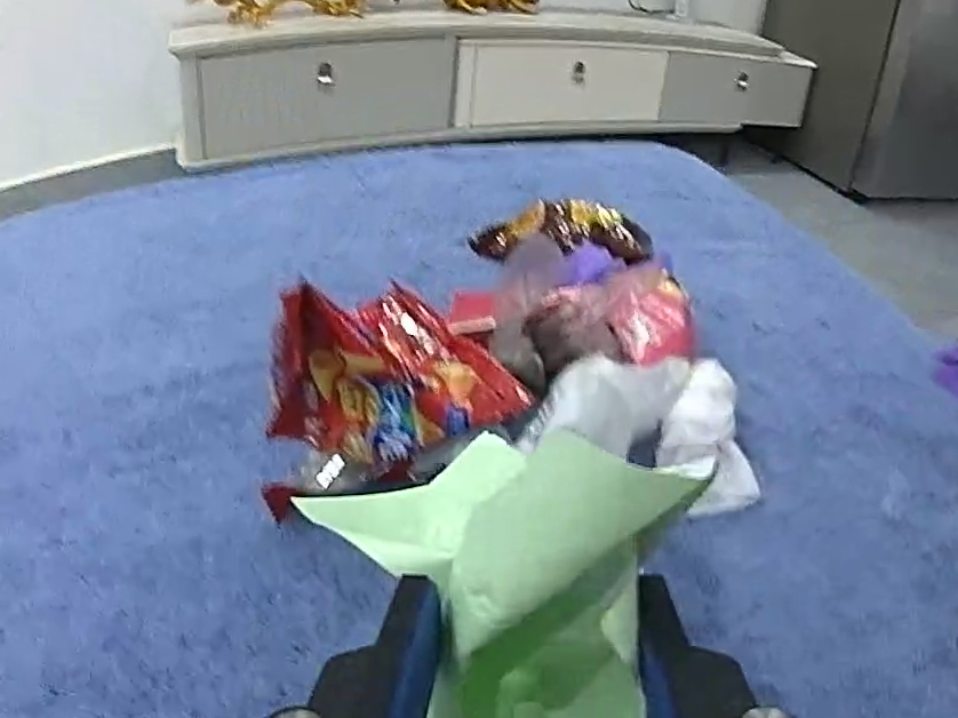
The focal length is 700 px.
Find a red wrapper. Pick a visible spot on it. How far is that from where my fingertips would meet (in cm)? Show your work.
Where the fingertips would meet: at (532, 593), depth ≈ 13.1 cm
Red wrapper: at (381, 380), depth ≈ 22.1 cm
Forward = object depth − fingertip depth = 22.1 − 13.1 = 9.0 cm
Right of the fingertips ≈ -4.9 cm
Down from the fingertips ≈ -4.5 cm
Total distance = √(forward² + right² + down²) = √(9.0² + (-4.9)² + (-4.5)²) = 11.2 cm
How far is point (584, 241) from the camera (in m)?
0.364
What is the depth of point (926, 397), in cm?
34.3
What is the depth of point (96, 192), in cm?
148.4
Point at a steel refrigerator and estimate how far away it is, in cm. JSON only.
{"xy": [945, 18], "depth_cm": 159.4}
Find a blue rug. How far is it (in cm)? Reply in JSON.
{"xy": [70, 571], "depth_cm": 20.9}
